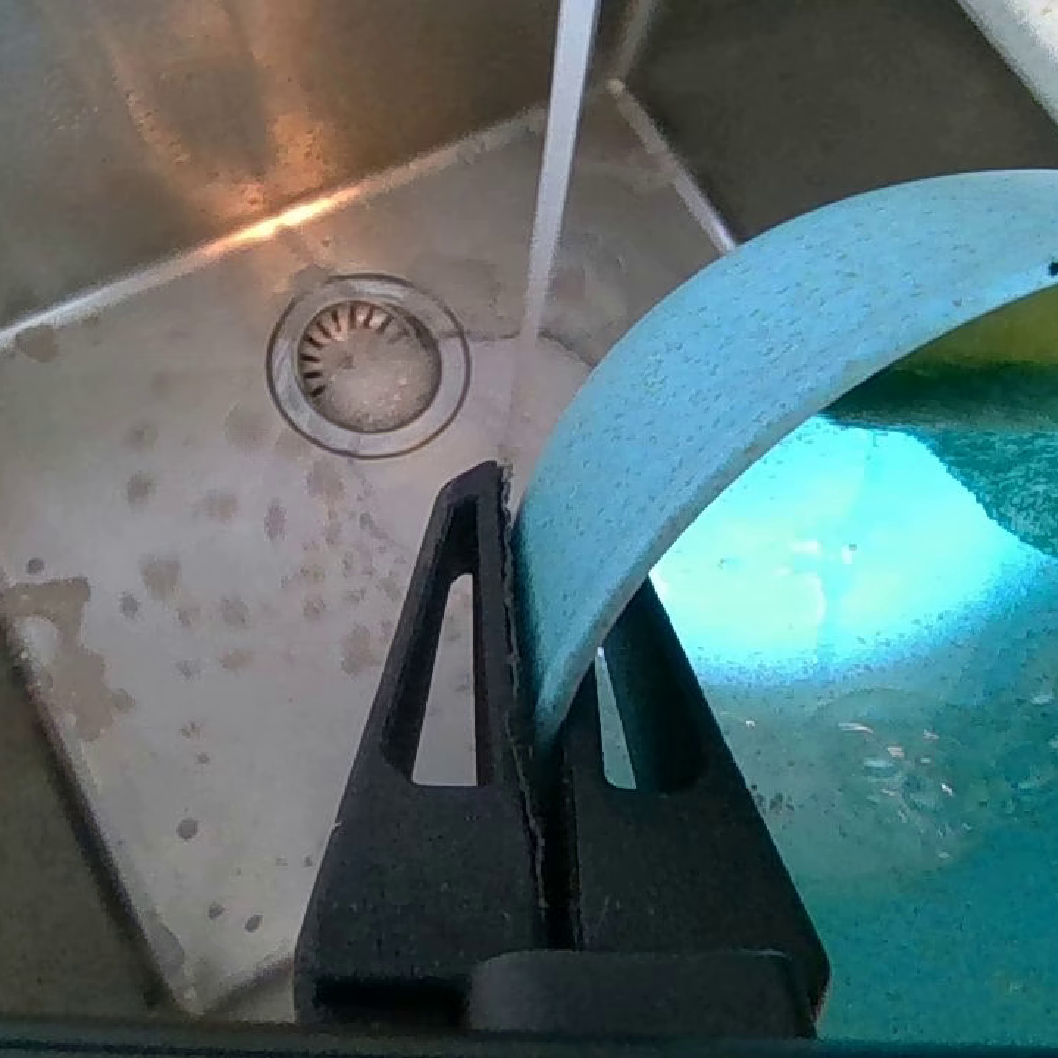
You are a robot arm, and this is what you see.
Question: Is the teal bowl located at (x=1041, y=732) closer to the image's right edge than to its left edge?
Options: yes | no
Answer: yes

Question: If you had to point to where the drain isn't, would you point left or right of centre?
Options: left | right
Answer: right

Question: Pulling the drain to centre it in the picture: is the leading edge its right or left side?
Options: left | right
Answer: right

